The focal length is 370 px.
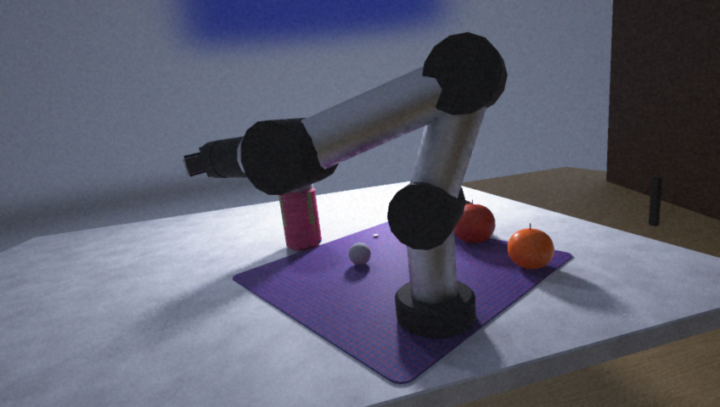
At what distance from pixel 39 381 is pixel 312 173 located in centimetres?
40.1

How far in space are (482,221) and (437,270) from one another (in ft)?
0.942

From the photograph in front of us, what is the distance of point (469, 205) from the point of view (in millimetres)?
701

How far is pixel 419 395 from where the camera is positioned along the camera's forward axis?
0.346 metres

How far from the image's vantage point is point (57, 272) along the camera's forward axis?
81.4 cm

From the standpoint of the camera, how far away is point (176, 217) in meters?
1.267

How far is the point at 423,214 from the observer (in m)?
0.396

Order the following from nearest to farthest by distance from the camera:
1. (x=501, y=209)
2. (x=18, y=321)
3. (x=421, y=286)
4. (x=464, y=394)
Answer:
(x=464, y=394), (x=421, y=286), (x=18, y=321), (x=501, y=209)

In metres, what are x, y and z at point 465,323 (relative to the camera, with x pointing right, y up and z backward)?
(0.120, -0.137, -0.422)

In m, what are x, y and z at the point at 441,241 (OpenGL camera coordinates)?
(0.087, -0.040, -0.395)

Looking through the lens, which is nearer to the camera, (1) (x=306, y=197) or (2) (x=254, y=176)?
(2) (x=254, y=176)

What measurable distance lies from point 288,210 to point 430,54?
483 mm

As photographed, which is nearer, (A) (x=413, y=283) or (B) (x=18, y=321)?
(A) (x=413, y=283)

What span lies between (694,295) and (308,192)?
0.615m

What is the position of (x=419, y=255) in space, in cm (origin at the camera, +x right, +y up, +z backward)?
(6.7, -6.0, -42.4)

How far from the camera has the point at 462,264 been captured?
2.022 feet

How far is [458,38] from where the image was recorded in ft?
1.120

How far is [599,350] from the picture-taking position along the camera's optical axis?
39.1 centimetres

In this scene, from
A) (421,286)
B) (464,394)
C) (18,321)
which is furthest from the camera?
(18,321)

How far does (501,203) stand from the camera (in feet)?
3.232

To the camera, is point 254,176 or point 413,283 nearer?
point 254,176

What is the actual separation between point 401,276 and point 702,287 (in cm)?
39.1

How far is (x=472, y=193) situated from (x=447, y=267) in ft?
2.510
